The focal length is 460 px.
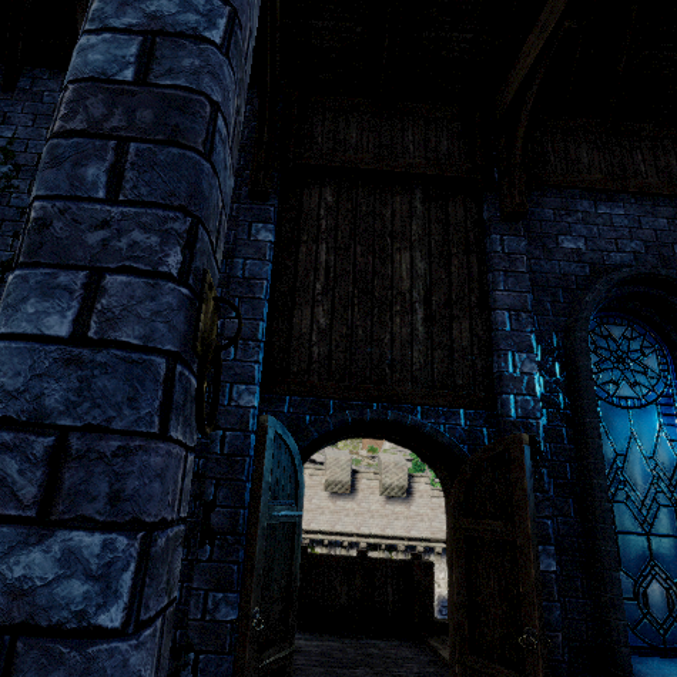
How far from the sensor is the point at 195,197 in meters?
1.24

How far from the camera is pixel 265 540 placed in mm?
3890

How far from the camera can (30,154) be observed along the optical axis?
535cm

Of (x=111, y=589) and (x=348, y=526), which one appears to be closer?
(x=111, y=589)

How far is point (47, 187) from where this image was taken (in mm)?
1160

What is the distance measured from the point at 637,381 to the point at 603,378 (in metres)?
0.41

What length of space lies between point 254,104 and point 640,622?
7297mm

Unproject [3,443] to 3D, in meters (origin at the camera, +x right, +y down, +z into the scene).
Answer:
(-0.73, 0.23, 0.93)

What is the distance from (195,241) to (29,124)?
6.03 metres

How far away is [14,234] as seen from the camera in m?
4.98

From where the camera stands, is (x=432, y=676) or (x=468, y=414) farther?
(x=432, y=676)

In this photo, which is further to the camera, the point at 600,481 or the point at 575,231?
the point at 575,231

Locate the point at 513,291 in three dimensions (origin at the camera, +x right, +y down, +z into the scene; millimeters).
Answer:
(1974, -527, 5421)

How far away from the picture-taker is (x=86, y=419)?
0.97 metres

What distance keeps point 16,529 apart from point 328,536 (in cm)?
2482

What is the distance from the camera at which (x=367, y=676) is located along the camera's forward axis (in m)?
5.41

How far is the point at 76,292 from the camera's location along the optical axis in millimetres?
1069

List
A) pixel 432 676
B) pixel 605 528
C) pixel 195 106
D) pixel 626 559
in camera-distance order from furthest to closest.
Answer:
pixel 432 676
pixel 626 559
pixel 605 528
pixel 195 106

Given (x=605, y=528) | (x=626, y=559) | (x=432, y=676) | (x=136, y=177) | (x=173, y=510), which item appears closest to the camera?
(x=173, y=510)

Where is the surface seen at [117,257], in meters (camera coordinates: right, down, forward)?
(-0.56, -0.20, 1.11)

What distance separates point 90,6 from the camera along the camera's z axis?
1.41 meters

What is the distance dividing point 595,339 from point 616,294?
61cm

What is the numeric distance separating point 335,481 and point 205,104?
24.1 meters
